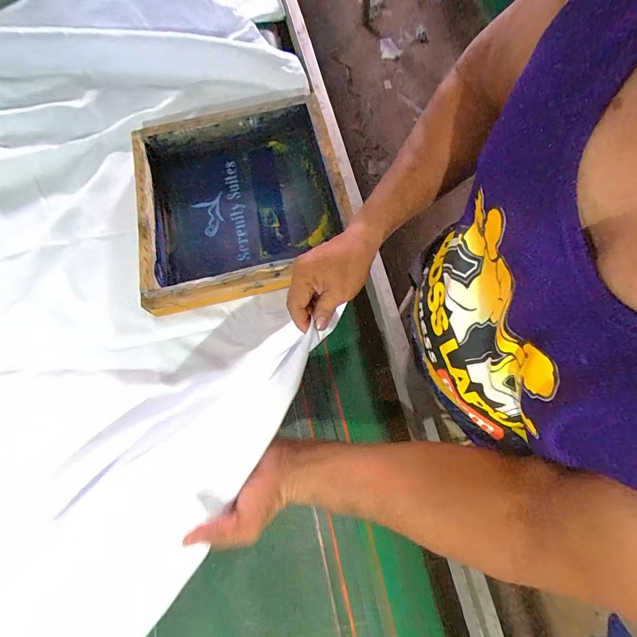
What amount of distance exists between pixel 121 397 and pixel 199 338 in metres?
0.132

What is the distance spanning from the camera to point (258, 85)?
66.9 centimetres

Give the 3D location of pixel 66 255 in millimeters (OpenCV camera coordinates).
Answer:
(-414, -103, 582)

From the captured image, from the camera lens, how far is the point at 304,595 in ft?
1.424

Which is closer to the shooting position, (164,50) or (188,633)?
(188,633)

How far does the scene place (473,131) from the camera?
1.245ft

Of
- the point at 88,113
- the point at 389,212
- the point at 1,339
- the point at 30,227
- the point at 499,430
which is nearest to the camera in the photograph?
the point at 499,430

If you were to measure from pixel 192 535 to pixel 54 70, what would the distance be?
882mm

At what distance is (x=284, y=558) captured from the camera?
0.446 m

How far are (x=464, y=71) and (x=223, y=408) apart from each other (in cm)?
45.4

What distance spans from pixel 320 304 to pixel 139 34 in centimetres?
65.7

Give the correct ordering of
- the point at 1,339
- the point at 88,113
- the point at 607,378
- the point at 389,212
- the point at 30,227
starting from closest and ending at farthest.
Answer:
the point at 607,378
the point at 389,212
the point at 1,339
the point at 30,227
the point at 88,113

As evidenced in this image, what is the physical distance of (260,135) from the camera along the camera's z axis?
24.47 inches

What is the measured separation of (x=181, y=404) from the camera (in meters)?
0.481

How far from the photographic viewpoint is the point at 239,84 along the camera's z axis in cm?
67.4

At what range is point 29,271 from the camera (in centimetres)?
57.6

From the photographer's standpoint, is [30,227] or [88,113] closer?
[30,227]

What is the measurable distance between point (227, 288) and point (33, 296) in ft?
1.072

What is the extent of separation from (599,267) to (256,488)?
1.139 feet

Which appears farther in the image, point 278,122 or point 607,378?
point 278,122

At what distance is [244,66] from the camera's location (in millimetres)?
661

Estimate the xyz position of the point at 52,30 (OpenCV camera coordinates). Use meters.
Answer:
(-0.500, -0.541, 0.666)

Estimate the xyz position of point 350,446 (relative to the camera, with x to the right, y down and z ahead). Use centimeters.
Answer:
(3.5, 14.1, 39.1)
